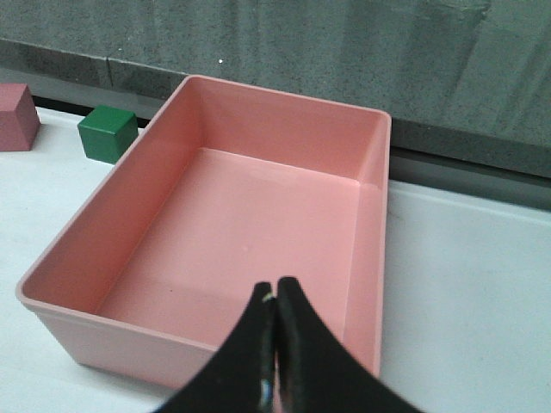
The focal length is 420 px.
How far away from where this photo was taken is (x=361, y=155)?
51.8cm

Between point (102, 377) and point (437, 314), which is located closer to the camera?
point (102, 377)

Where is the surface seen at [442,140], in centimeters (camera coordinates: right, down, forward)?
(19.7, -6.5, 49.6)

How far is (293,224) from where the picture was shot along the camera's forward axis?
476 millimetres

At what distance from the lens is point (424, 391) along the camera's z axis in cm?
36.0

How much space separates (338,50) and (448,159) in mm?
223

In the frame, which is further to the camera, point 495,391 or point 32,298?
point 495,391

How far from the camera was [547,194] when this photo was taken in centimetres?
52.9

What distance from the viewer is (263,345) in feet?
0.265

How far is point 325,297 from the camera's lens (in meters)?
0.410

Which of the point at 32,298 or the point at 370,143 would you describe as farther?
the point at 370,143

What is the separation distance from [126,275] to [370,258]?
0.747 ft

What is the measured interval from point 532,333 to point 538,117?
26.4 cm

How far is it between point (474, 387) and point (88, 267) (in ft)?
1.122

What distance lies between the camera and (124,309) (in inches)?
14.97

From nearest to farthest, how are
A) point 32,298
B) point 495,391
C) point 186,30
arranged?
point 32,298, point 495,391, point 186,30

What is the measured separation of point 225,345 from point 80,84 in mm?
565

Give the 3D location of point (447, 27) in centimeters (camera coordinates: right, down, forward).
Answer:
(29.2, -28.2, 71.6)

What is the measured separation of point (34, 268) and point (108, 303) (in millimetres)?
106

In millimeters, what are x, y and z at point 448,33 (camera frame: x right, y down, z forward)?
(289, -268, 701)

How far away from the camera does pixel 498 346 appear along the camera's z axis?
0.398 meters

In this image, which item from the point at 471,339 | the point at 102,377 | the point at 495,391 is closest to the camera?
the point at 102,377

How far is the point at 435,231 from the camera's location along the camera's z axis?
19.60 inches
